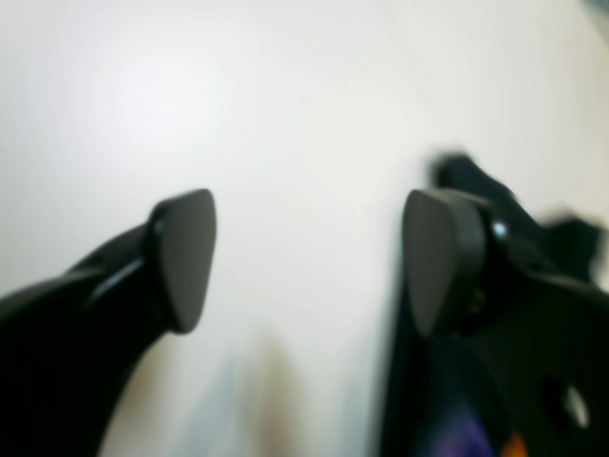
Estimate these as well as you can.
> Please tell me whether pixel <33, 160> or pixel <542, 110> is farther from the camera.
Options: pixel <33, 160> | pixel <542, 110>
pixel <542, 110>
> Which of pixel <579, 103> and pixel <184, 428> is at the front, depth-wise?
Options: pixel <579, 103> | pixel <184, 428>
pixel <184, 428>
> Which is at a greater distance from the camera, pixel <607, 179> or pixel <377, 33>?
Options: pixel <607, 179> | pixel <377, 33>
pixel <607, 179>
> Work out how far pixel <477, 411> is from the camera's viewpoint.
Options: 12.4 centimeters | 50.8 centimeters | 25.1 centimeters
25.1 centimeters
> How far do you reckon pixel <184, 428> is from pixel <377, 33>?
Options: 129.8 centimeters | 30.5 centimeters | 63.0 centimeters
30.5 centimeters
> What's the as-the-crow-flies distance from pixel <477, 411> to pixel <542, 110>?
Options: 32.9 centimeters | 70.9 centimeters | 15.3 centimeters
32.9 centimeters
